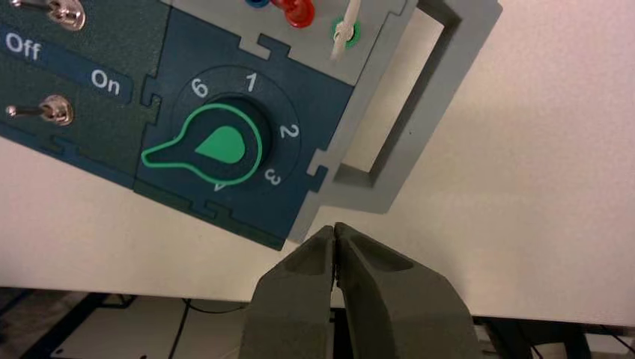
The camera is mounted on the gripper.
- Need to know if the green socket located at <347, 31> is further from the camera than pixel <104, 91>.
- nope
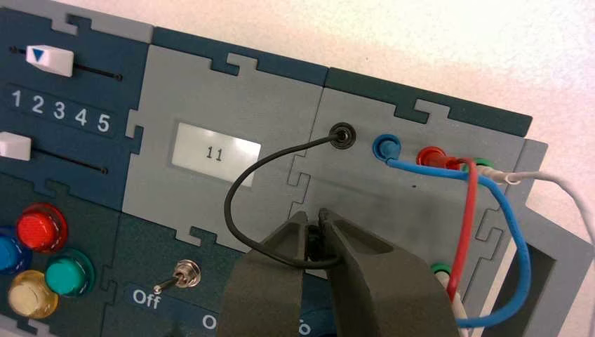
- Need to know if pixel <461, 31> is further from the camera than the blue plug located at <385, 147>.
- yep
